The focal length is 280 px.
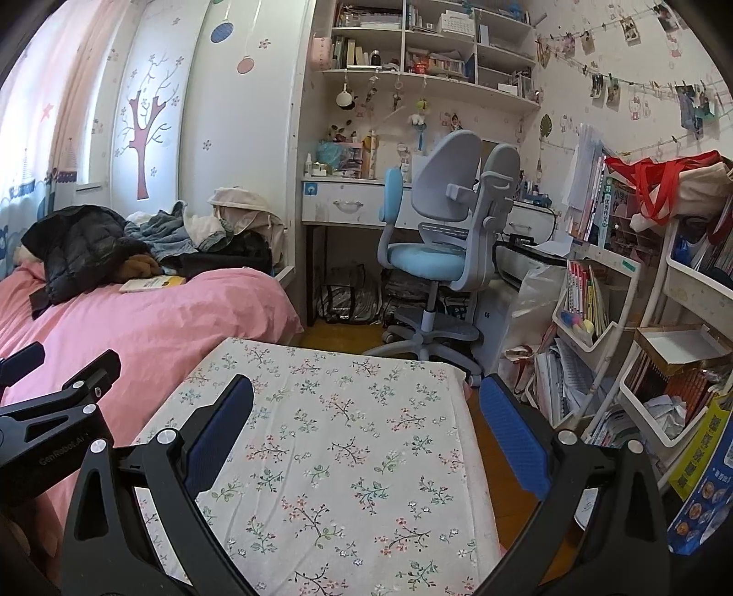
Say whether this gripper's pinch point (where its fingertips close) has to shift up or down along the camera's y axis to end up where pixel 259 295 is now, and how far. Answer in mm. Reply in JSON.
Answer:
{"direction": "up", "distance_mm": 43}

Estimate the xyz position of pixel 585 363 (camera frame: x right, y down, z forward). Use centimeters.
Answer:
(67.1, 20.1, 64.8)

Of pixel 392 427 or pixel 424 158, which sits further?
pixel 424 158

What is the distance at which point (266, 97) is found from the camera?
96.6 centimetres

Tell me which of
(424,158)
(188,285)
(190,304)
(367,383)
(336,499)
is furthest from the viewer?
(424,158)

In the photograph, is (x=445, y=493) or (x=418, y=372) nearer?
(x=445, y=493)

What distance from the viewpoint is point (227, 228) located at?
1.001 metres

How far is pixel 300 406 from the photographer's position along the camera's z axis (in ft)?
1.386

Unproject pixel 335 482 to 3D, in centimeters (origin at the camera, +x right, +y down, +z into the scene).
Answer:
(-3.7, 23.1, 29.8)

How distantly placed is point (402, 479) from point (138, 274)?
0.990m

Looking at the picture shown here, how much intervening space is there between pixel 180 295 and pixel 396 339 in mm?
1024

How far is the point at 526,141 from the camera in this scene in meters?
1.345

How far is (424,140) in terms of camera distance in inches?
58.55

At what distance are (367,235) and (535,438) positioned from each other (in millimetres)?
1743

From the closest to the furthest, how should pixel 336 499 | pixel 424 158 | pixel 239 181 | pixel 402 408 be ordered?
pixel 336 499
pixel 402 408
pixel 239 181
pixel 424 158

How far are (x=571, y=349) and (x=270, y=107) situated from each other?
151.0cm

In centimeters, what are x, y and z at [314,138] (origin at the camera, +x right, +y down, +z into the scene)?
(-25.1, -79.8, 124.1)

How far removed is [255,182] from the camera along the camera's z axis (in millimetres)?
1114

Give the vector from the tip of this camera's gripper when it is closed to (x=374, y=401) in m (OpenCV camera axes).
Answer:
(0.014, 0.136, 0.319)

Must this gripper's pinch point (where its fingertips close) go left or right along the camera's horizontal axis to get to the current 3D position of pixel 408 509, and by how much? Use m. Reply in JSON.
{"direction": "right", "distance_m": 0.050}

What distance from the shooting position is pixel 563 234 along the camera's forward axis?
1.068m

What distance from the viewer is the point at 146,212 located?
45.41 inches

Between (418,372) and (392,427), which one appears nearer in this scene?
(392,427)

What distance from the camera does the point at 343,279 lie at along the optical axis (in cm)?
166.9

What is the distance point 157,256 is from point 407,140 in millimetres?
1463

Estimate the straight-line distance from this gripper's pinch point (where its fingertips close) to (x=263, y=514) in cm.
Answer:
26.5

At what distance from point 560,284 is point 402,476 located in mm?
870
